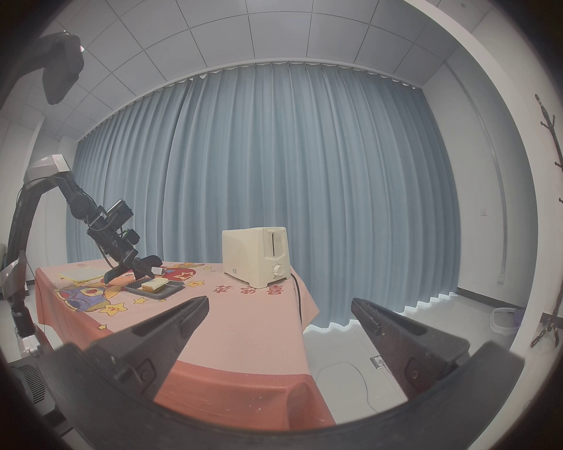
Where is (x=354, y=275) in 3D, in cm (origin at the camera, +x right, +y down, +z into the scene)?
(62.4, 42.3, 119.3)

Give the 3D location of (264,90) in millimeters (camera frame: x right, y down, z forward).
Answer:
(-181, -1407, 1263)

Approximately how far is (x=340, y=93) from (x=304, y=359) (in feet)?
6.590

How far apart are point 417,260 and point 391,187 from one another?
770 mm

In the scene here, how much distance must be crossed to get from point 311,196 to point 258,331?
1.126 metres

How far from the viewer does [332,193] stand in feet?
4.004

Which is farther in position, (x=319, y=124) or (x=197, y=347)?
(x=319, y=124)

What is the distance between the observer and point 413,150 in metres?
1.173

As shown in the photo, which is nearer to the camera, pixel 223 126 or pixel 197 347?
pixel 197 347

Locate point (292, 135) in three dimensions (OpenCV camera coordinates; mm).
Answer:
(101, -805, 1232)

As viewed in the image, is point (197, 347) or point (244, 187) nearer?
point (197, 347)

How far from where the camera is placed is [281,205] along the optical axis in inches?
47.84

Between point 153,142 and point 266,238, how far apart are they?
188.3 centimetres

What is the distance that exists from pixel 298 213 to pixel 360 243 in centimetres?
58.1

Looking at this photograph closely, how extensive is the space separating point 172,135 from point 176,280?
5.238 feet

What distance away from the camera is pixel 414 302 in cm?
117.9

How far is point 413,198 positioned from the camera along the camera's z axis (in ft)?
3.860

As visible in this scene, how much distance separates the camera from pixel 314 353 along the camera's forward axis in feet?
3.059

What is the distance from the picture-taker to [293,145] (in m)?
1.230

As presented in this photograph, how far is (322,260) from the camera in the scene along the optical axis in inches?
47.25

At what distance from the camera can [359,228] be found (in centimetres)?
120.2
